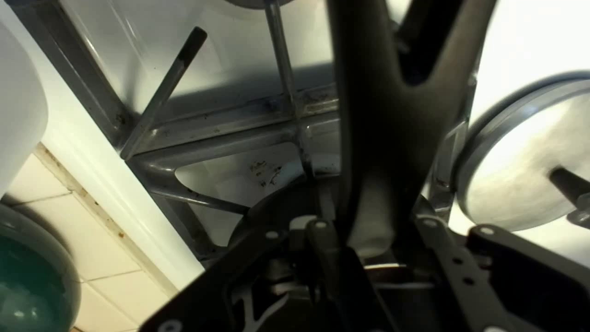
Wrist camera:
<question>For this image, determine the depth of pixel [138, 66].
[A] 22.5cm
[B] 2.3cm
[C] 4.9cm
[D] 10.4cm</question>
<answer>A</answer>
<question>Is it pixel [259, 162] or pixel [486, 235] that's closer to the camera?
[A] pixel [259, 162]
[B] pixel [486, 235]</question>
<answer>B</answer>
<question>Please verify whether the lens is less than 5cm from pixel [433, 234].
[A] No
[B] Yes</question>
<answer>A</answer>
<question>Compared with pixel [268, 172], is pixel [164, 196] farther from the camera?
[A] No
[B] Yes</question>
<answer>A</answer>
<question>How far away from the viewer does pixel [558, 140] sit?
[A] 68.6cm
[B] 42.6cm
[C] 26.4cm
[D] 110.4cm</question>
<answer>C</answer>
